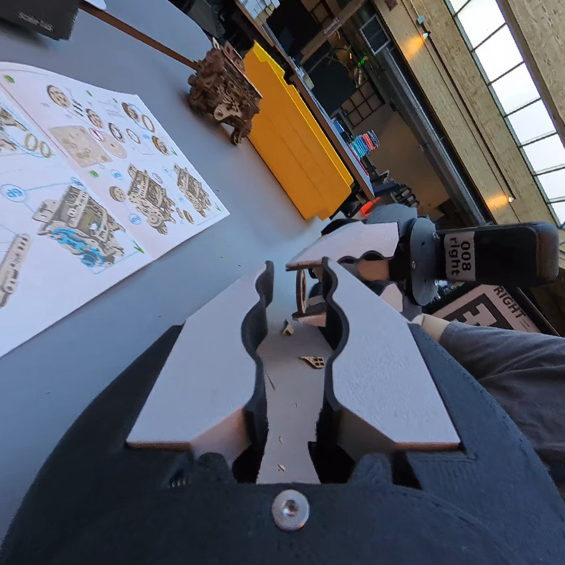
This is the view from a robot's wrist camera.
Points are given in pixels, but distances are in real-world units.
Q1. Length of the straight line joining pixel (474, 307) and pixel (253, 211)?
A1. I get 0.691 metres.

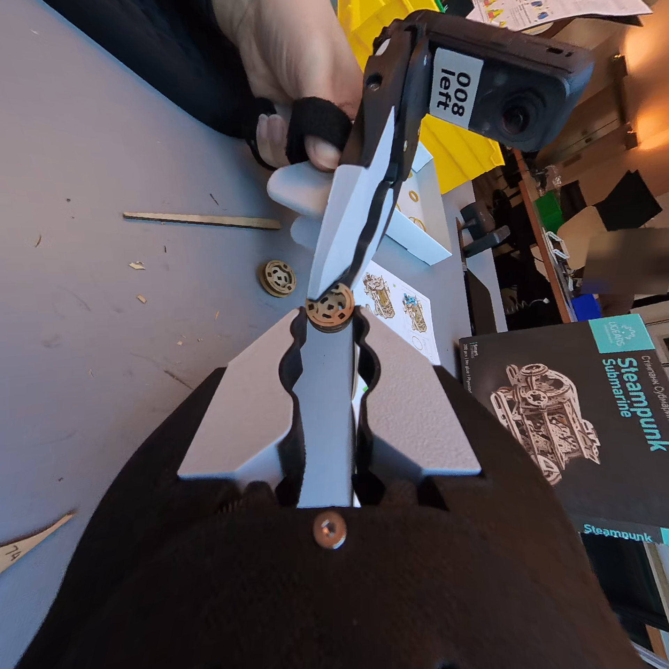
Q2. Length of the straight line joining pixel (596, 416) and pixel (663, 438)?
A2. I get 0.043 metres.

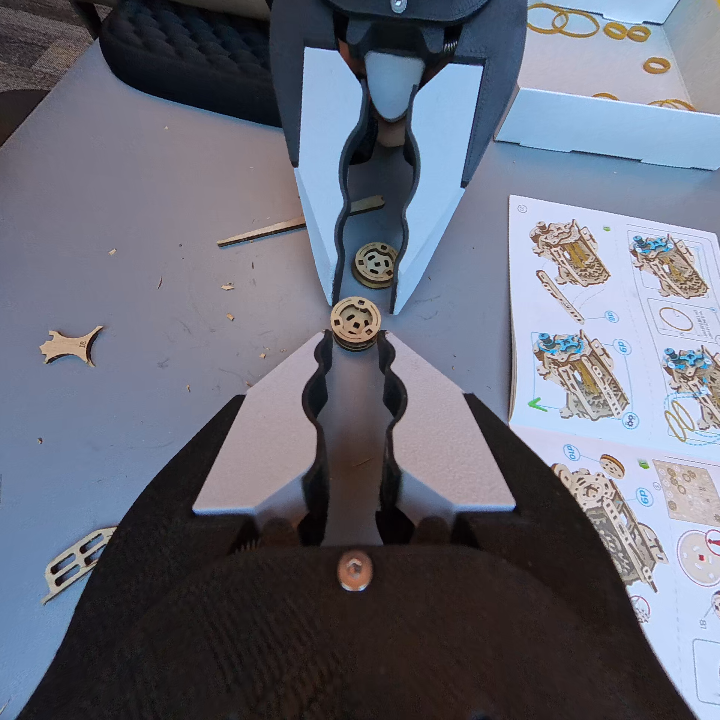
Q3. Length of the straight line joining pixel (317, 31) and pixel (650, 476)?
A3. I get 0.244 metres.

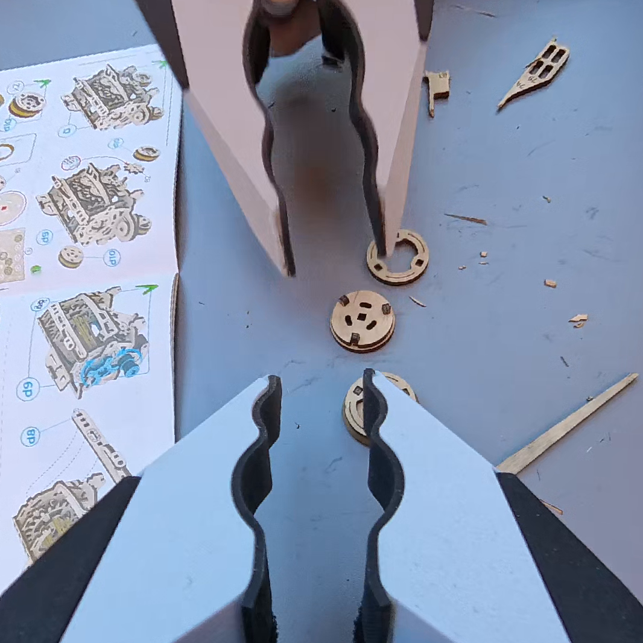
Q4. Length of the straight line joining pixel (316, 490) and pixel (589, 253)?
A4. I get 0.146 metres.

